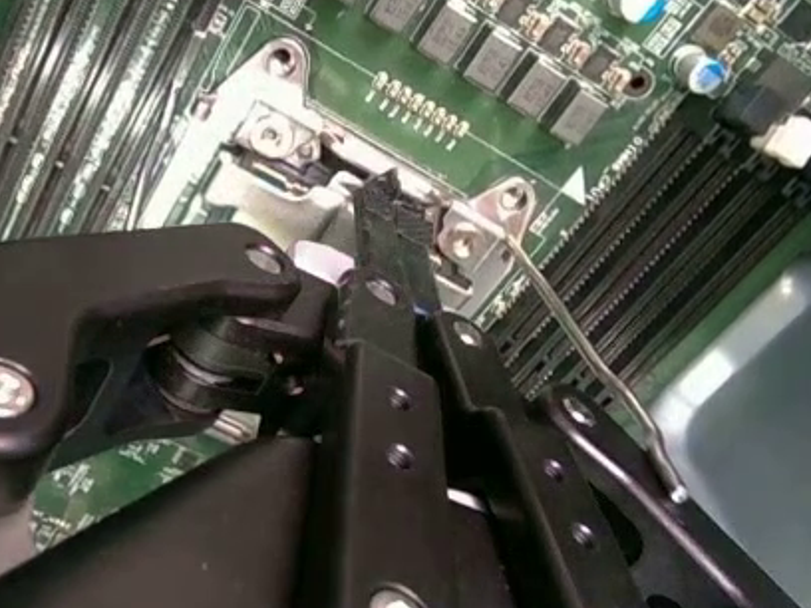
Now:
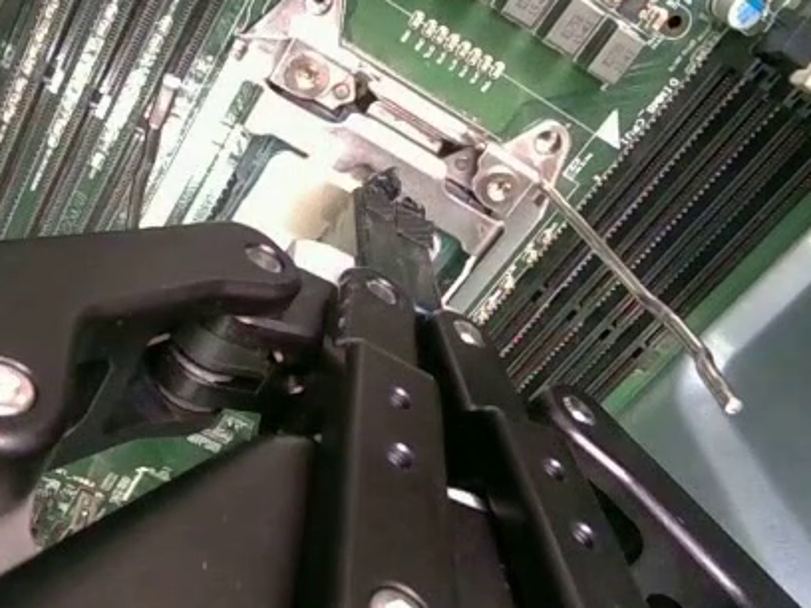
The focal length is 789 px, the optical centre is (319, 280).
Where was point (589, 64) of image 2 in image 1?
[552, 125]
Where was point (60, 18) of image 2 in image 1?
[26, 80]
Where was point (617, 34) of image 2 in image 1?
[579, 96]
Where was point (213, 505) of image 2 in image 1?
on the gripper
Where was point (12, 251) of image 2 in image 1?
on the gripper
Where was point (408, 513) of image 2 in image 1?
on the gripper
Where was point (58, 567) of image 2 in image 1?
on the gripper
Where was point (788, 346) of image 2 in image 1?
[754, 398]
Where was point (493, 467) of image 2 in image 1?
on the gripper
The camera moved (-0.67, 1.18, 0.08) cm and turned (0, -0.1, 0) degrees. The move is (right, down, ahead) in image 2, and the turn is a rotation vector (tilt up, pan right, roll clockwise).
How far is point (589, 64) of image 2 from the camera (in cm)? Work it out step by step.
In image 1: (552, 125)
Lens distortion: small
With the camera's turn undone = (552, 125) rotated by (0, 0.1, 0) degrees = (553, 125)
Parallax in y = 125 - 64 = 61 px
Pixels from centre = 125 - 280 = -155 px
Depth = (focal length * move down - pixels from centre * move ahead) / parallax = (789 * 1.18 - (-155) * 0.08) / 61 = (931.02 - (-12.4)) / 61 = 943.42 / 61 = 15.5 cm
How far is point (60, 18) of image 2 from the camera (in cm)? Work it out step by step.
In image 1: (26, 80)
Lens distortion: small
With the camera's turn undone = (26, 80) rotated by (0, 0.1, 0) degrees = (28, 80)
Parallax in y = 80 - 18 = 62 px
Pixels from centre = 80 - 280 = -200 px
Depth = (focal length * move down - pixels from centre * move ahead) / parallax = (789 * 1.18 - (-200) * 0.08) / 62 = (931.02 - (-16)) / 62 = 947.02 / 62 = 15.3 cm
